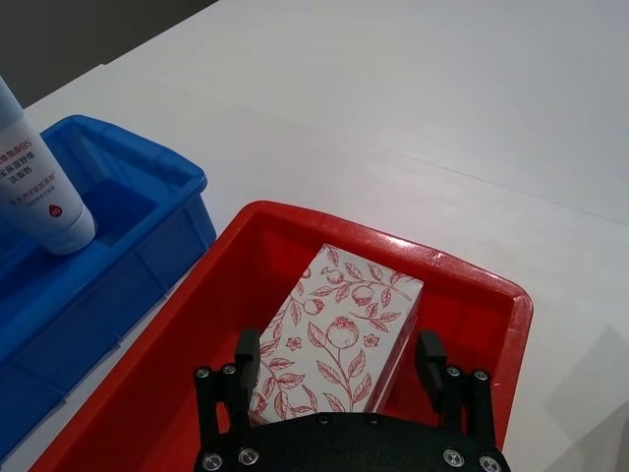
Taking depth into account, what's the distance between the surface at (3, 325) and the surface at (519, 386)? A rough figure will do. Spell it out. Forty-one centimetres.
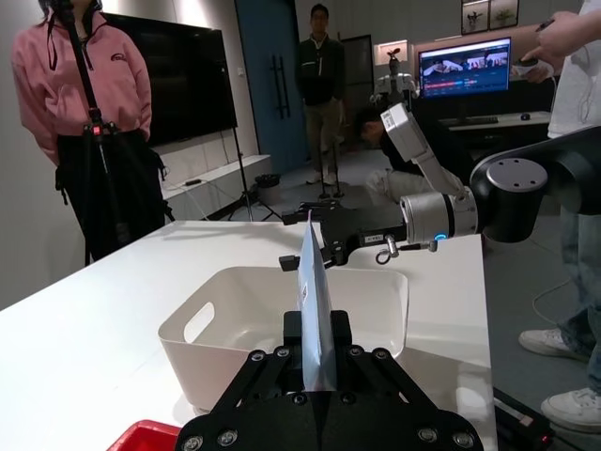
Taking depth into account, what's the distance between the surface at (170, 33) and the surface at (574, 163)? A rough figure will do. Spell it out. Three hundred thirty-eight centimetres.
